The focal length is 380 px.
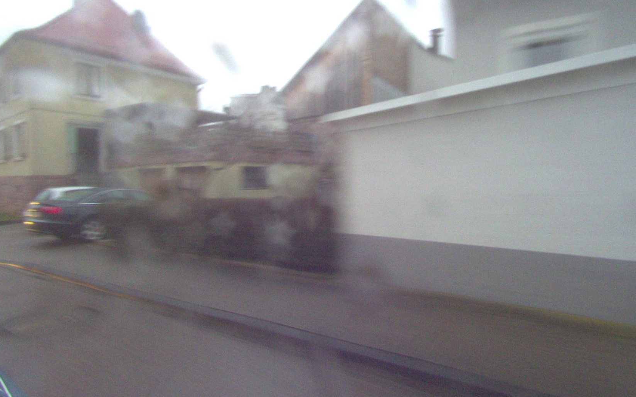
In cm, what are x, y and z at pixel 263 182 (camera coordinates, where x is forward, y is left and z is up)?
(1404, 200, 57)

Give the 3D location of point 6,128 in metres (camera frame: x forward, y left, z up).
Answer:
(18.25, 15.35, 3.34)

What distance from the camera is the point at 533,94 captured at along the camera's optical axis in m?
3.93

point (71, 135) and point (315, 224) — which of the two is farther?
point (71, 135)

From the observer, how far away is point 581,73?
367 cm

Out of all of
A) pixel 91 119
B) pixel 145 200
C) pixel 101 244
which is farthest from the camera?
pixel 91 119

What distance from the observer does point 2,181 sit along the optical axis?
19083 millimetres

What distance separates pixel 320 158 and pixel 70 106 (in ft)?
39.6

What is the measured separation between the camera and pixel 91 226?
976 centimetres

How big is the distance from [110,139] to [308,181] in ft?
33.0

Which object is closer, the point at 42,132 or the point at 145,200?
the point at 145,200

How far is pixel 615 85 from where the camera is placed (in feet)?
11.6

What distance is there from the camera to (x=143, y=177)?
51.7ft

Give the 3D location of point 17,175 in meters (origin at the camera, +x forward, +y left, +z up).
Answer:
(17.18, 13.87, 1.04)

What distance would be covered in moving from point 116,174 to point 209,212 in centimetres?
1310

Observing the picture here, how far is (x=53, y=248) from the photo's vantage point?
28.7ft

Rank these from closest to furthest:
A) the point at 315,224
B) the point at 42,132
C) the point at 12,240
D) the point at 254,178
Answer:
the point at 315,224, the point at 12,240, the point at 254,178, the point at 42,132

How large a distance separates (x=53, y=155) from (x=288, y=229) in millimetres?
15707

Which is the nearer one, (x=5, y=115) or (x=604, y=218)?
(x=604, y=218)

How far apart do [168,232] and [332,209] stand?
12.8 ft

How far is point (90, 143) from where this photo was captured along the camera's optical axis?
59.3 ft

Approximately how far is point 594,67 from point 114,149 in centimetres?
1895

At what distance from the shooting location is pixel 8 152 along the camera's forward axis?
1828 centimetres
